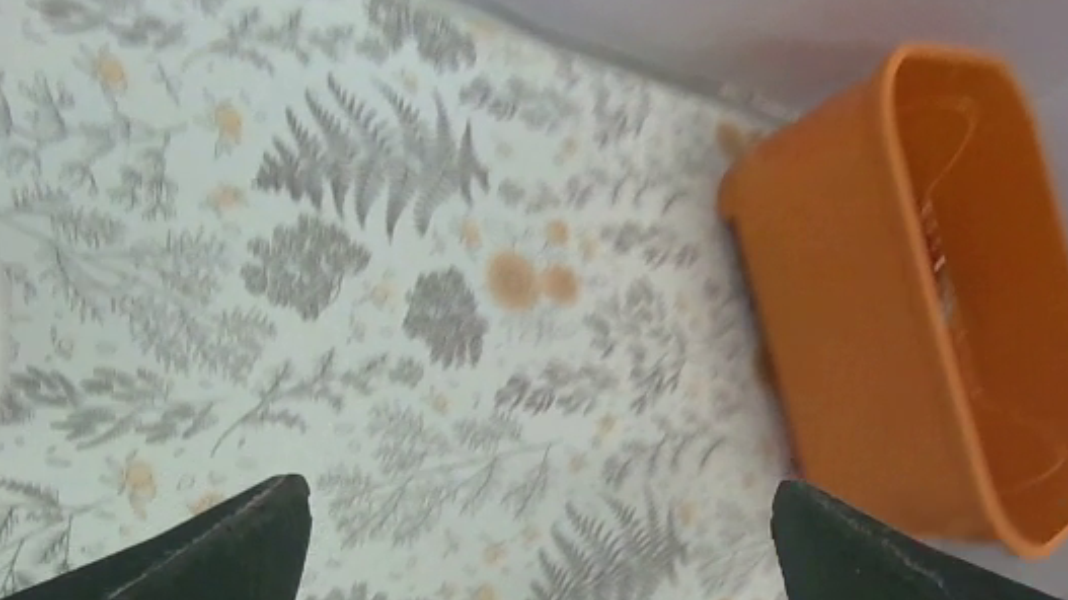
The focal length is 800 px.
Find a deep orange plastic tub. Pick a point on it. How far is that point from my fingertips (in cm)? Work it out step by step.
Where the fingertips would meet: pixel (540, 497), depth ≈ 14.9 cm
Deep orange plastic tub: pixel (898, 226), depth ≈ 52.8 cm
Forward = object depth − fingertip depth = 52.8 − 14.9 = 37.9 cm
Right of the fingertips ≈ 23.6 cm
Down from the fingertips ≈ -13.4 cm
Distance = √(forward² + right² + down²) = √(37.9² + 23.6² + (-13.4)²) = 46.6 cm
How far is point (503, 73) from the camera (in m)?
0.55
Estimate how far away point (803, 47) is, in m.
0.66
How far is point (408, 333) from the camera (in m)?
0.47
